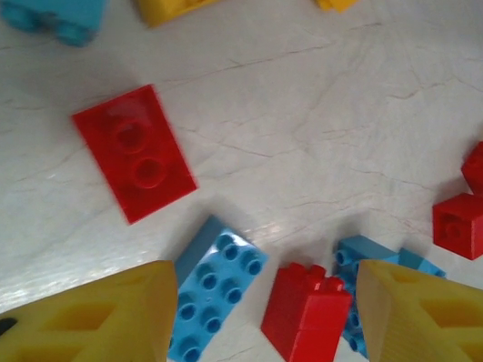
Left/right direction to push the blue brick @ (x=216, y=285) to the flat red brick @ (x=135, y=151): left.
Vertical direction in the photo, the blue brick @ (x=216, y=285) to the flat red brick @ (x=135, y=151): up.
